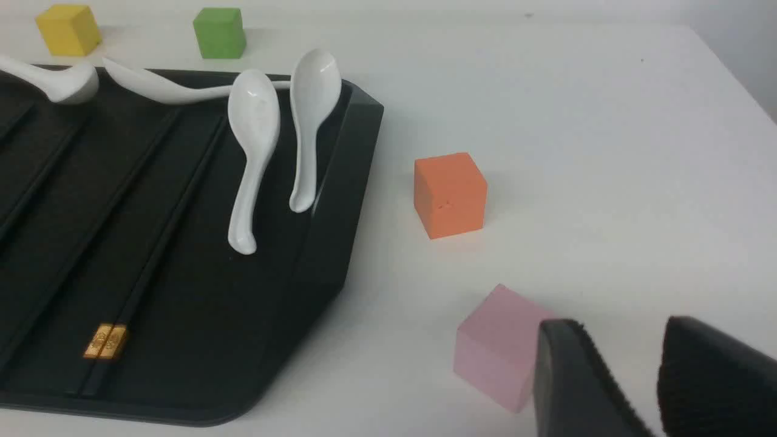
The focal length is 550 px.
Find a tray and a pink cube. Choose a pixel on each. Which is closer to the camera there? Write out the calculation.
Tray: pixel (327, 200), depth ≈ 32.0 cm
Pink cube: pixel (494, 346), depth ≈ 23.1 cm
Depths: 23.1 < 32.0
Closer to the camera: pink cube
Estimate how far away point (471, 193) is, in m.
0.309
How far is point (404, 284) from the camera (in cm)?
30.4
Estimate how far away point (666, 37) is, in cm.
50.8
